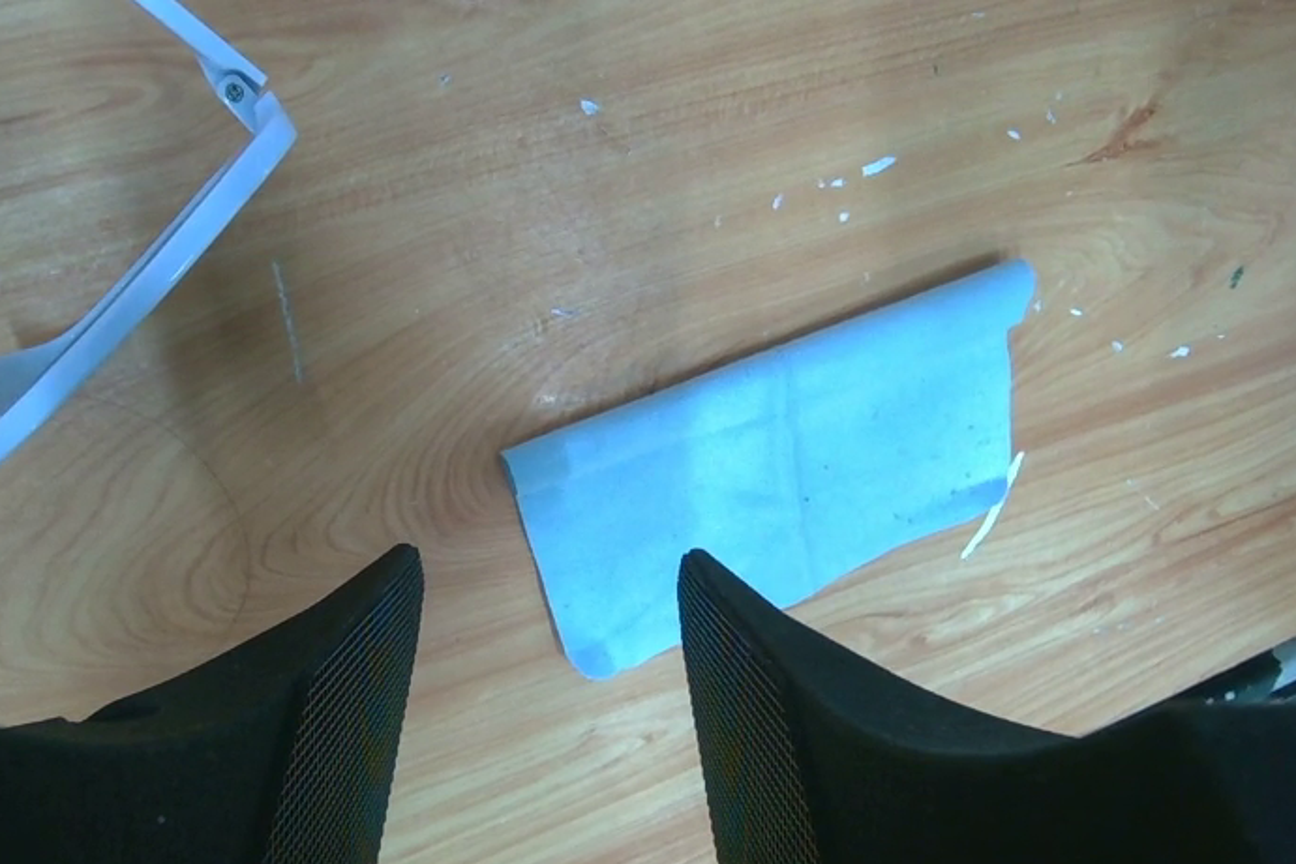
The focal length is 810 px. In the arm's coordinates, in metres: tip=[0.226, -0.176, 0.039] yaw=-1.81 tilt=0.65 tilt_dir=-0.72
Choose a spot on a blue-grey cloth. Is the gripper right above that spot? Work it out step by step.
Blue-grey cloth: at (824, 450)
Going straight down, the gripper lands at: (498, 498)
Offset right in the picture ≈ 0.082 m
Offset up in the picture ≈ 0.006 m
Picture right, in the arm's axes = (cos(yaw), sin(yaw)) = (cos(-1.81), sin(-1.81)) = (-0.237, -0.972)
Picture up, in the arm's axes = (-sin(yaw), cos(yaw)) = (0.972, -0.237)
Move = offset right · picture right + offset up · picture up = 0.082 · (-0.237, -0.972) + 0.006 · (0.972, -0.237) = (-0.014, -0.081) m
New position = tip + move = (0.226, -0.176) + (-0.014, -0.081) = (0.212, -0.257) m
Distance to move = √((-0.014)² + (-0.081)²) = 0.082 m
Lined up (within 0.02 m)? 0.082 ≥ 0.02, so no
